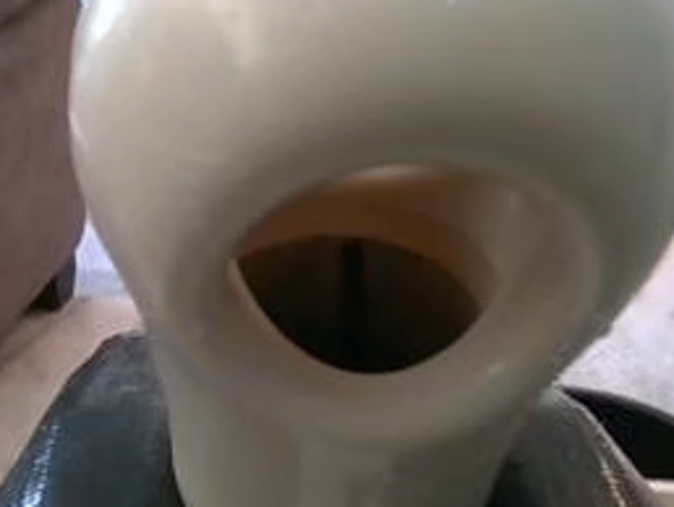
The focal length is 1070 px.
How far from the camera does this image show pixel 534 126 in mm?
68

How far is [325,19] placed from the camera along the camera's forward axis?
6.5 centimetres

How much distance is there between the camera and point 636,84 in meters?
0.070

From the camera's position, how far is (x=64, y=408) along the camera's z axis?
0.286ft

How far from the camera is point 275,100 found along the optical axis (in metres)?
0.066
